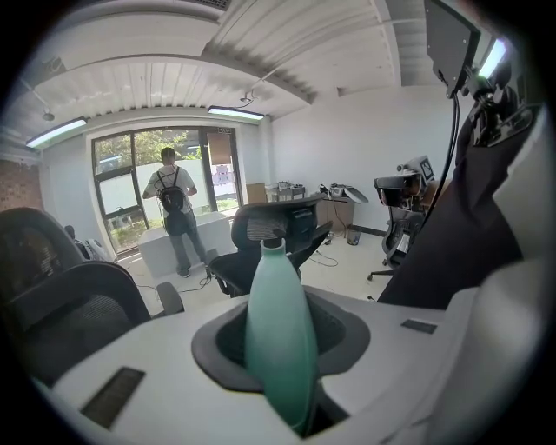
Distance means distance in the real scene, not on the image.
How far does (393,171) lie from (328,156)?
202.4 cm

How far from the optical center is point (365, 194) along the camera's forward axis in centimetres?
353.1

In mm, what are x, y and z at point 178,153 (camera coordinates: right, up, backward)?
(-3737, 2433, -3762)

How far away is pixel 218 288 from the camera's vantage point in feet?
6.775

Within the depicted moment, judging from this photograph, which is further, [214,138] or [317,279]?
[214,138]

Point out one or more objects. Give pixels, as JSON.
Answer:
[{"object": "rounded teal handle", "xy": [276, 322]}]

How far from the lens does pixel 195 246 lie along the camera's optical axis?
2.458 meters

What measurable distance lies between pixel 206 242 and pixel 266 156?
443.3 centimetres

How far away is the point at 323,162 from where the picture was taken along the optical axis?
13.661 feet

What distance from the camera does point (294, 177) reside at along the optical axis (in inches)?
201.65

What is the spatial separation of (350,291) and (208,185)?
5.593m

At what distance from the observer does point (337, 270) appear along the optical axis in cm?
229.9

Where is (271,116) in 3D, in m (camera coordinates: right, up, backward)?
(-0.448, 4.639, -5.006)

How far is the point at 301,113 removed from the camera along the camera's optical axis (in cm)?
408.3

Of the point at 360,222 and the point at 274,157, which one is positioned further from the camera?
the point at 274,157

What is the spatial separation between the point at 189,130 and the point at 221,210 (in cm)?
347.8

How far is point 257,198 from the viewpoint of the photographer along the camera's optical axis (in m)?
5.799

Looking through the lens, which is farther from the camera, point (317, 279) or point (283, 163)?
point (283, 163)
